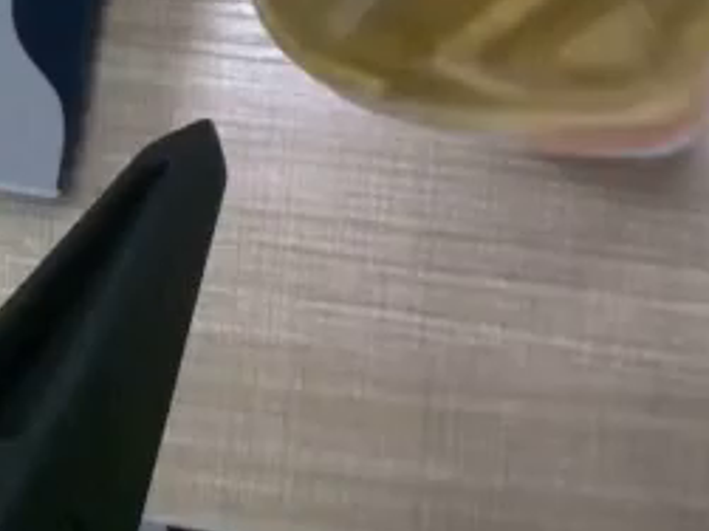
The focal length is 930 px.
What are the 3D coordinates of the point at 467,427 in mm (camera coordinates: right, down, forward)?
(29, 40, 233)

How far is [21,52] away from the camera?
258mm

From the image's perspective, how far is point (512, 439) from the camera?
9.03 inches

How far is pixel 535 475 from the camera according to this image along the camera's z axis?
0.228 metres

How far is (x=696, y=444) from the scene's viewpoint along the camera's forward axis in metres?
0.215

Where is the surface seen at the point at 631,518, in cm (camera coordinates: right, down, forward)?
(6.8, 6.2, 22.1)

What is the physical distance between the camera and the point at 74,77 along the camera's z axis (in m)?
0.272

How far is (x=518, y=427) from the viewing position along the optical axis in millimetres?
229

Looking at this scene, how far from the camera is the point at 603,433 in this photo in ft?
0.729

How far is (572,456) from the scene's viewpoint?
22.5cm

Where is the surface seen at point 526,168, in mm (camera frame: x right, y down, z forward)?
(44, -25, 230)

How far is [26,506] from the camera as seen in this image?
79mm
